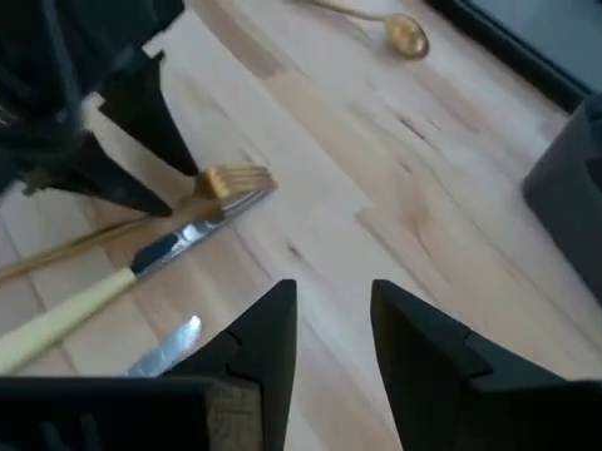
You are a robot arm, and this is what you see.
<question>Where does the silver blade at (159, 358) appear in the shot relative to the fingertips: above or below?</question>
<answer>below</answer>
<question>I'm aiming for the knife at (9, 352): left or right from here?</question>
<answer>left</answer>
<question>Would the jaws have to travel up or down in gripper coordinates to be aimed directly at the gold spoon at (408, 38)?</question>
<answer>up</answer>
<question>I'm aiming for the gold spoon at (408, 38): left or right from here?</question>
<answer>right</answer>
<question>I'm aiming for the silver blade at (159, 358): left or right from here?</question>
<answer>left</answer>
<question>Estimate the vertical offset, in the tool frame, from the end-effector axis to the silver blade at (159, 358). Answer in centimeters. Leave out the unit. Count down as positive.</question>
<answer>10</answer>
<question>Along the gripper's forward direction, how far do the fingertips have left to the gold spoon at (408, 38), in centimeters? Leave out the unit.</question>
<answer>33</answer>
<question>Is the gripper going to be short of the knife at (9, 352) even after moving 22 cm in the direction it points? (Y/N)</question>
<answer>N</answer>
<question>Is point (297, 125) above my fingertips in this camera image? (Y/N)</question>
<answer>Y</answer>
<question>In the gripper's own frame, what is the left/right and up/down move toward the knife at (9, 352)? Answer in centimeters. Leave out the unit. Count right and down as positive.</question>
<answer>[-17, 9]</answer>
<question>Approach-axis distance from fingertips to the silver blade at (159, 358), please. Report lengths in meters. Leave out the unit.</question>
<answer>0.10</answer>
